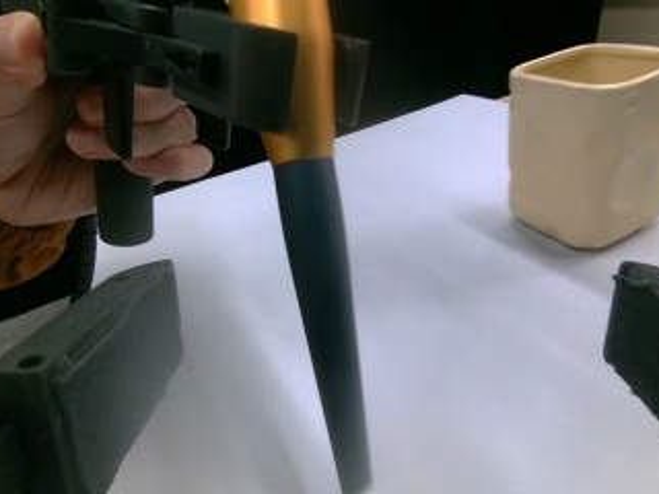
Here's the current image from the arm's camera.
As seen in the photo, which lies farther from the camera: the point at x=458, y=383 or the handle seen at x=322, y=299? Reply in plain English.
Farther: the point at x=458, y=383

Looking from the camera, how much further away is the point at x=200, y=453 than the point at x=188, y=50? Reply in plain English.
by 10.9cm

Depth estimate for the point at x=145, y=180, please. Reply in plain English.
Its depth is about 20.6cm.

